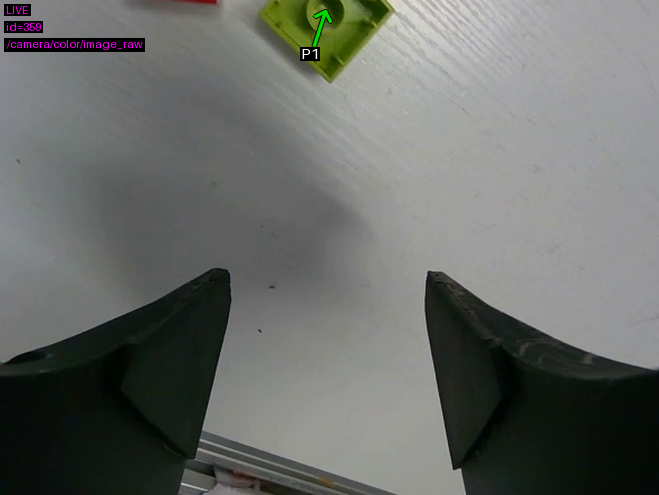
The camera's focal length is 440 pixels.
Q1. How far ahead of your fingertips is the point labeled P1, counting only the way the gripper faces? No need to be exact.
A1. 3 inches

